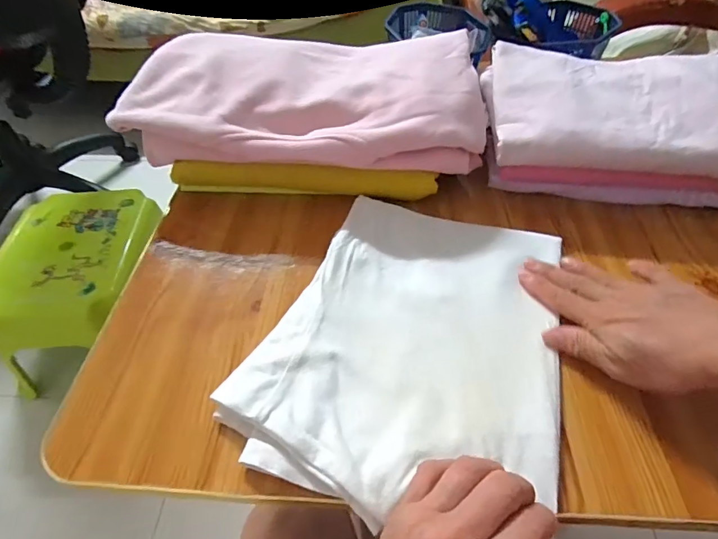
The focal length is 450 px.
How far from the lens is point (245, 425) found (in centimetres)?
29.2

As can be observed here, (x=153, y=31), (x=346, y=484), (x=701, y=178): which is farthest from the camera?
(x=153, y=31)

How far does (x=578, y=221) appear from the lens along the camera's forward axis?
0.43m

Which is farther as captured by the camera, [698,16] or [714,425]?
[698,16]

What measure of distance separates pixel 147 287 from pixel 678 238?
19.00 inches

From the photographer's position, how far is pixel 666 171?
400mm

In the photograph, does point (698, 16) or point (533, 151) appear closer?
point (533, 151)

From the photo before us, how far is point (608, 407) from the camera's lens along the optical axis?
12.04 inches

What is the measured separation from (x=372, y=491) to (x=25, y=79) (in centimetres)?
122.6

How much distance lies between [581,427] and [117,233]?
0.84m

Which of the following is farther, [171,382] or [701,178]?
[701,178]

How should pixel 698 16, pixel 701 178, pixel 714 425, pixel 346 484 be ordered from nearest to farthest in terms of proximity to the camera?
pixel 346 484 < pixel 714 425 < pixel 701 178 < pixel 698 16

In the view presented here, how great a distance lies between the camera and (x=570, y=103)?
1.407 feet

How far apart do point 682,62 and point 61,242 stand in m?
0.98

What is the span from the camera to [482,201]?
0.46m

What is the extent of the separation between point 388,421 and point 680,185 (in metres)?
0.35

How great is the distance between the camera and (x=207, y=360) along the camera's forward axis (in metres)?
0.34

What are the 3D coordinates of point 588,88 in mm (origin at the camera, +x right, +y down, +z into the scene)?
(228, -179, 444)

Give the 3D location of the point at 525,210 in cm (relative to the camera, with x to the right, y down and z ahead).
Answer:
(16.8, -5.9, 44.9)

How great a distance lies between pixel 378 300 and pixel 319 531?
23.6cm

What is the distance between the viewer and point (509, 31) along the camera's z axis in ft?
1.82

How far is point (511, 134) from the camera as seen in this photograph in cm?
41.8

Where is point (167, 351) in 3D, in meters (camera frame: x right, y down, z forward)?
(-0.148, 0.063, 0.346)
